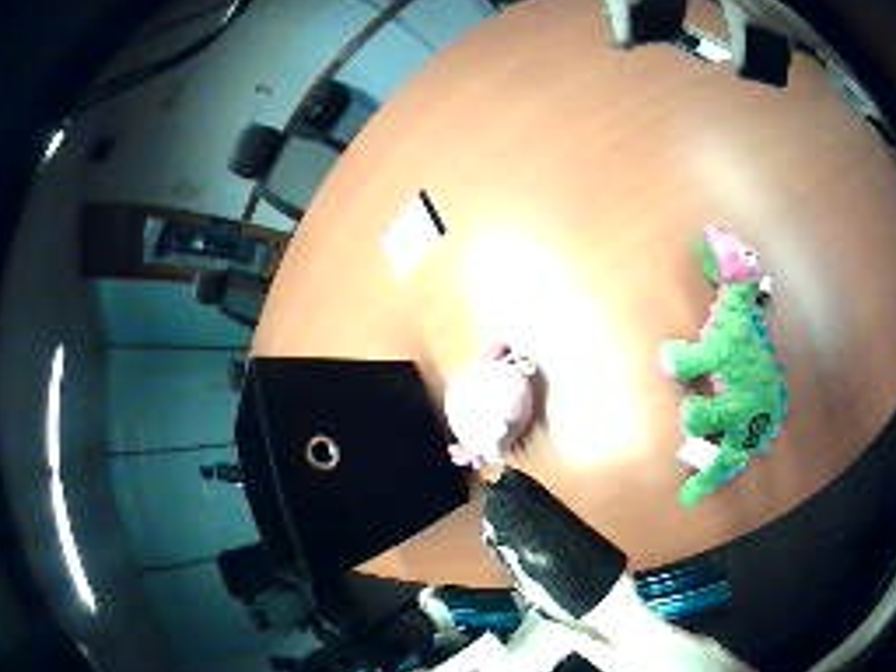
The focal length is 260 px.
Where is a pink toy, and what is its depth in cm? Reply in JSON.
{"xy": [488, 400], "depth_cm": 30.5}
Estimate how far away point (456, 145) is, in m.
0.44
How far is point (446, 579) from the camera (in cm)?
45.8
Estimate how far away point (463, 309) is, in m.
0.43
